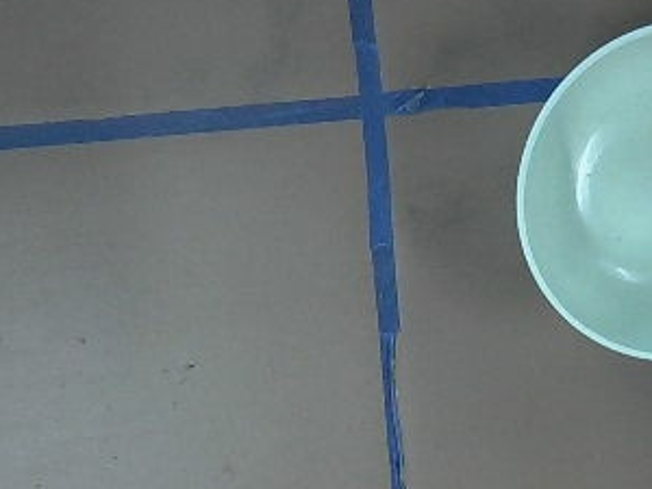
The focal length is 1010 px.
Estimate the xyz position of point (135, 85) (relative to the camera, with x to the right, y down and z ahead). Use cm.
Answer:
(-8.2, -6.8, 45.8)

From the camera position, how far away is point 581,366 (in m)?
0.47

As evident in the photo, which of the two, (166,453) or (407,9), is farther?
(166,453)

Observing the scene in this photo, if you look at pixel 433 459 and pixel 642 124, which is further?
pixel 433 459

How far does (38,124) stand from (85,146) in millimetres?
22

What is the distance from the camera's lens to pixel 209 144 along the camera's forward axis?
46.0 centimetres

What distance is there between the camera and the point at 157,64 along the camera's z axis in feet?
1.50

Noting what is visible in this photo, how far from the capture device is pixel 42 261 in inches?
18.56

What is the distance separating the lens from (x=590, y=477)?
18.59 inches

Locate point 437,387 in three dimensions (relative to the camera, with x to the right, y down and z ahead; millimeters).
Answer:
(52, 67, 470)

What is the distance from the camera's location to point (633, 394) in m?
0.47

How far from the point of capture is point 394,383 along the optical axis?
1.546 feet

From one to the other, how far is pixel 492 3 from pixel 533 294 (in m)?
0.13

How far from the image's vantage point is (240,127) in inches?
18.05

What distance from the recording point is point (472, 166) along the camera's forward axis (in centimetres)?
45.5

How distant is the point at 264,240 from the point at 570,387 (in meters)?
0.16

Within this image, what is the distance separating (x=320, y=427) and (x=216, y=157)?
0.13 m

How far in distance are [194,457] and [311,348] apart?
0.255 feet

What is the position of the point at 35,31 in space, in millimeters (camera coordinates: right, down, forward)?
(-123, -90, 457)

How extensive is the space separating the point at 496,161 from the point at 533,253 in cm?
6.4
